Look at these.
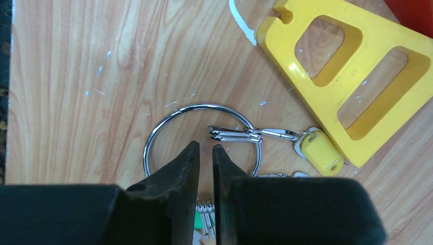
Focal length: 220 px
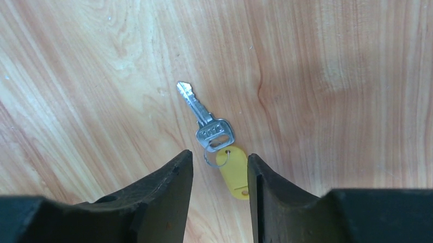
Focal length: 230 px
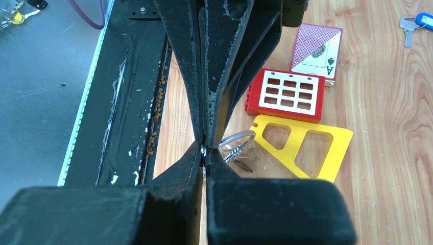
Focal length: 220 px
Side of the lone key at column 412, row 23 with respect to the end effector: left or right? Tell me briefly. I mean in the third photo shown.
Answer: Hmm, right.
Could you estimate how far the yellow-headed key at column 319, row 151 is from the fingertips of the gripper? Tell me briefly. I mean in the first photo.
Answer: Looks like 8.9 cm.
